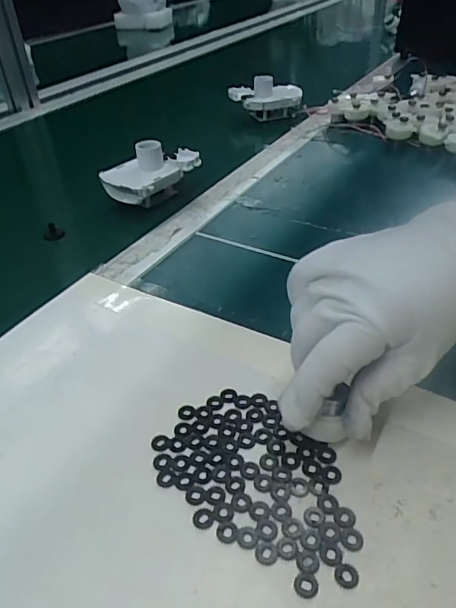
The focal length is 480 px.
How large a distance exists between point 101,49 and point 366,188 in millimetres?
1090

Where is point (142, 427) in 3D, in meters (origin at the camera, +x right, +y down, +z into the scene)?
(-0.051, 0.074, 0.290)

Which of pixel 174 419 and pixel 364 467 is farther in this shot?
pixel 174 419

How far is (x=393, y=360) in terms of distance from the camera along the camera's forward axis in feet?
0.830

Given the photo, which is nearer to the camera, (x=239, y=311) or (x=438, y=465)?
(x=438, y=465)

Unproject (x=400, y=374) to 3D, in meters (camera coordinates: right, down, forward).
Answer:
(0.091, 0.037, 0.256)

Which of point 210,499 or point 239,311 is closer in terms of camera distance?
point 210,499

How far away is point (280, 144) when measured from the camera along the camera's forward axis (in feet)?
2.019

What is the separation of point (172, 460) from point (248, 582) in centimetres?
7.6

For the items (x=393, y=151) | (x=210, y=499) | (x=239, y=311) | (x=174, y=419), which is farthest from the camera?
(x=393, y=151)

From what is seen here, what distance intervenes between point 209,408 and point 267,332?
8.0 cm

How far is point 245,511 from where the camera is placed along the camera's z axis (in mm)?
245

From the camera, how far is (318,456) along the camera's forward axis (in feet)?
0.880

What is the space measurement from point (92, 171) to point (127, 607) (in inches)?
29.50

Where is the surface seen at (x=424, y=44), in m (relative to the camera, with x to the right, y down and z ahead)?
(0.402, -0.531, 0.987)

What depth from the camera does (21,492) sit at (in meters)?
0.264

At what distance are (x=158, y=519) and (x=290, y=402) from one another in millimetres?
91

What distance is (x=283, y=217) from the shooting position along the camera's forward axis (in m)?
0.473

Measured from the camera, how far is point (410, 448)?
27.0 centimetres

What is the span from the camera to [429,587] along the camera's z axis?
0.214m

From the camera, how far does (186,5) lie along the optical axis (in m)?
1.518

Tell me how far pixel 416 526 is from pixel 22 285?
2.948 feet

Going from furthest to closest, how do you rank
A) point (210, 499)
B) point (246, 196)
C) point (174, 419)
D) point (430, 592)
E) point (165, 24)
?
point (165, 24), point (246, 196), point (174, 419), point (210, 499), point (430, 592)
